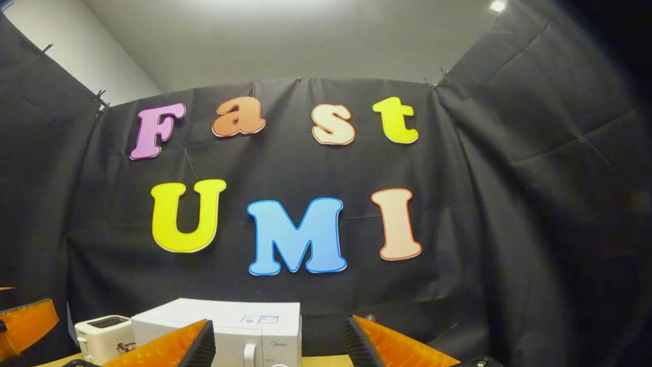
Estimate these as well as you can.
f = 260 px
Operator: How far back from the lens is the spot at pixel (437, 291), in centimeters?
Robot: 81.1cm.
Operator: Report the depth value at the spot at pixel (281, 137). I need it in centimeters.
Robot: 103.2cm.
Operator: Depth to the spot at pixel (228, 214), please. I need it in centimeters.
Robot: 87.1cm.
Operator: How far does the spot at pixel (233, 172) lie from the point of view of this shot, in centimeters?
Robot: 94.3cm.
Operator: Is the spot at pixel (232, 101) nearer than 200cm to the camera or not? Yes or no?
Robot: Yes.
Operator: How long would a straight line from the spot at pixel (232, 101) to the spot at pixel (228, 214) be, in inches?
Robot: 24.9in.
